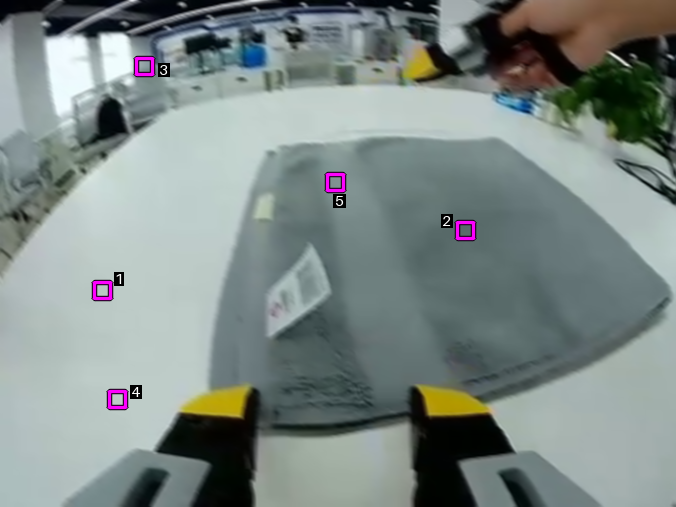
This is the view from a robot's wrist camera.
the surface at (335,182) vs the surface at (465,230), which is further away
The surface at (335,182)
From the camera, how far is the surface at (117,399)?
12.0 cm
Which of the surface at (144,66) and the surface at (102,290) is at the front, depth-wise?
The surface at (102,290)
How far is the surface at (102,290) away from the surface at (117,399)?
10.6 cm
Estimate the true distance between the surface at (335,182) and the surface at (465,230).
14.0 cm
